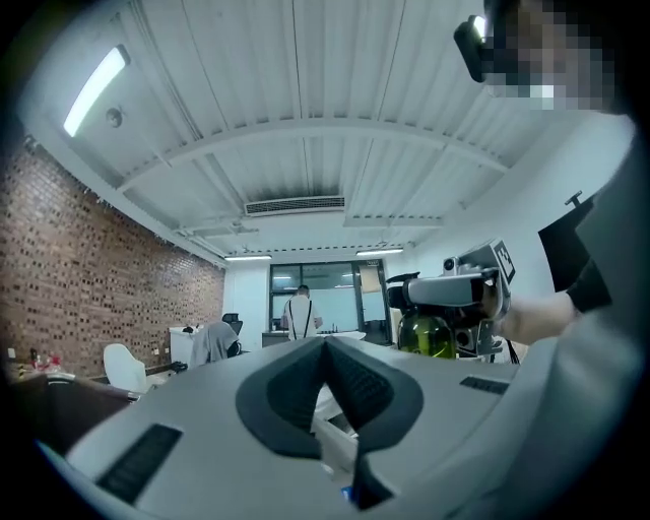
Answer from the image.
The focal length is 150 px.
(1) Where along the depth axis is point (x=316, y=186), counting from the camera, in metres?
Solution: Around 2.633 metres.
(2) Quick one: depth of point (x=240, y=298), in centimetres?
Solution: Depth: 532.6 centimetres.
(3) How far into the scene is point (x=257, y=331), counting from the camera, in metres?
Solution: It's 4.977 metres away.
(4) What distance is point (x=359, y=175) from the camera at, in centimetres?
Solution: About 239.2 centimetres from the camera.
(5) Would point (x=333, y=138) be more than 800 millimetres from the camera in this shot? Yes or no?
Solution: Yes.
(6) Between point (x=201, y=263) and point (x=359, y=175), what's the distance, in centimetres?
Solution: Roughly 524.6 centimetres.
